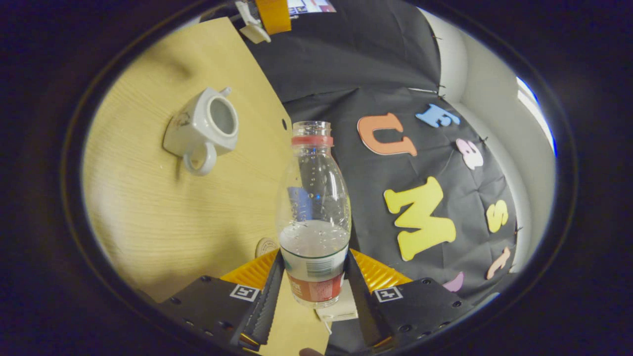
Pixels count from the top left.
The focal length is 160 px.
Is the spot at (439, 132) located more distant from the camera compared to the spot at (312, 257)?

Yes

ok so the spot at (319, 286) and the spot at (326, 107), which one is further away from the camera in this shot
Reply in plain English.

In this photo, of the spot at (319, 286) and the spot at (326, 107), the more distant one is the spot at (326, 107).

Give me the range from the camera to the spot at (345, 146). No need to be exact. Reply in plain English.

Measured from the camera, the spot at (345, 146) is 76 centimetres away.

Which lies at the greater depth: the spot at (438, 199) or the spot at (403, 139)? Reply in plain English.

Comparing how far the spot at (438, 199) and the spot at (403, 139) are from the camera, the farther is the spot at (403, 139).

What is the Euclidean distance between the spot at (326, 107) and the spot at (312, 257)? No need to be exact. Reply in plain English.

In the real scene, the spot at (326, 107) and the spot at (312, 257) are separated by 102 centimetres, point to point.

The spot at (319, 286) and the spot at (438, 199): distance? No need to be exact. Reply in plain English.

Measured point to point, the spot at (319, 286) and the spot at (438, 199) are 76 centimetres apart.

